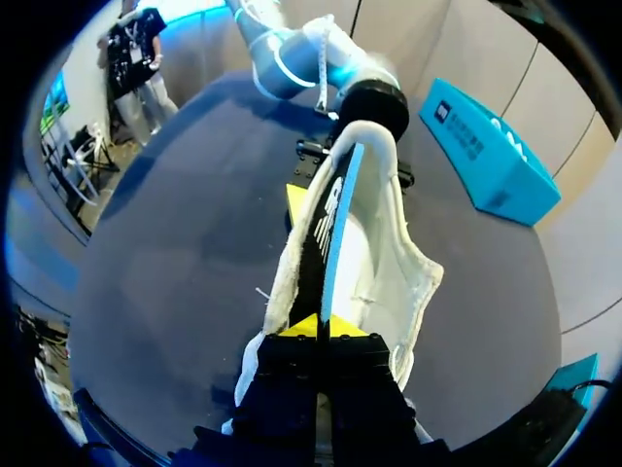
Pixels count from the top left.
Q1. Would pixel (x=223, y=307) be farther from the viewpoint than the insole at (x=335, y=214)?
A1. yes

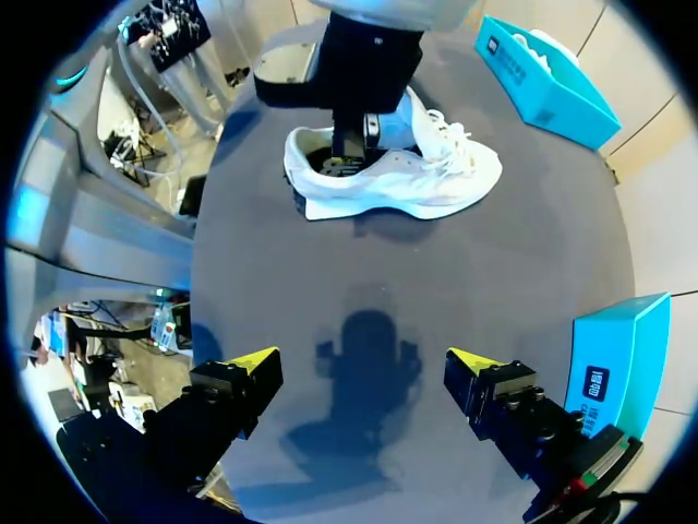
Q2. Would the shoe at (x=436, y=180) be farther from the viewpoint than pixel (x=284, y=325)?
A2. no

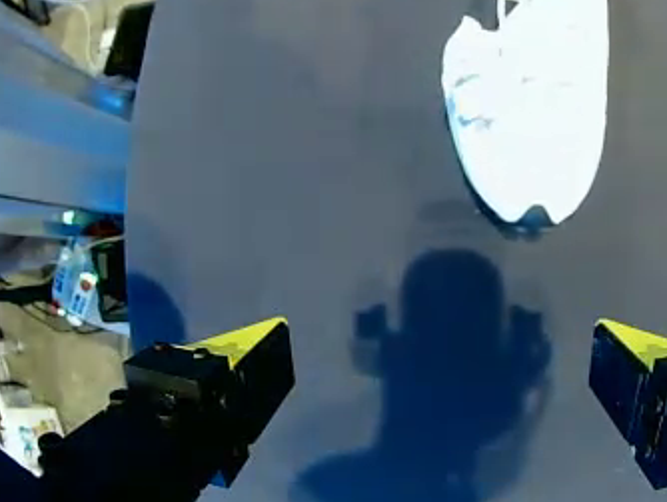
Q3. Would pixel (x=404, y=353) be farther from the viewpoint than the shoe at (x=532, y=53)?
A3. yes

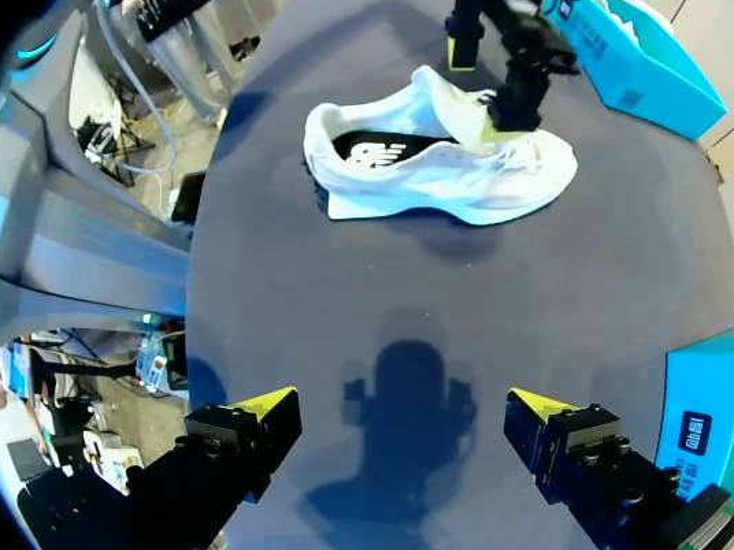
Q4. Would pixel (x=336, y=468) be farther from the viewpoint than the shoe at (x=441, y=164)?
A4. yes

